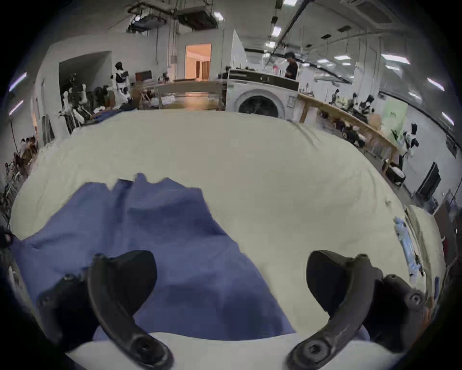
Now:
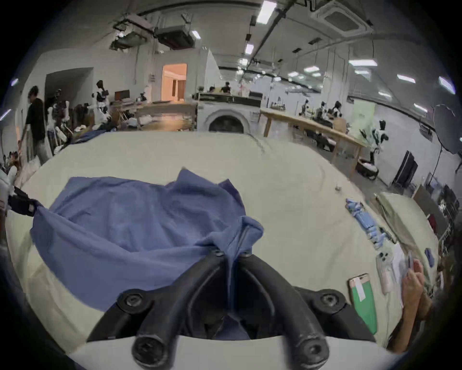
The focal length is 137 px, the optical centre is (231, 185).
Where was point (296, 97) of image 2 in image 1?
[326, 86]
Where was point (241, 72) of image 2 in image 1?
[268, 55]
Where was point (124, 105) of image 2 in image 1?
[146, 85]
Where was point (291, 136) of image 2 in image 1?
[321, 126]
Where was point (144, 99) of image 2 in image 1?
[167, 79]
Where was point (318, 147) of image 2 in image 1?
[349, 141]
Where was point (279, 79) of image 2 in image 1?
[307, 64]
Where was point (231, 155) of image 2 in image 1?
[276, 145]
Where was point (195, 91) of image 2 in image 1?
[221, 71]
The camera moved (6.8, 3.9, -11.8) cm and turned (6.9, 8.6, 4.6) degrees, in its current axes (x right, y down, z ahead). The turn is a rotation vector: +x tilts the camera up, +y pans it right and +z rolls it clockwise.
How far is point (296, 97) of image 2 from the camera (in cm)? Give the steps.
Match in image 1: (326, 86)
Lens distortion: too large to triangulate
Depth ≈ 587.1 cm
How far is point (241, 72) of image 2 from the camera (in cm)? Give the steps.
Match in image 1: (268, 55)
Lens distortion: too large to triangulate
Depth ≈ 553.2 cm
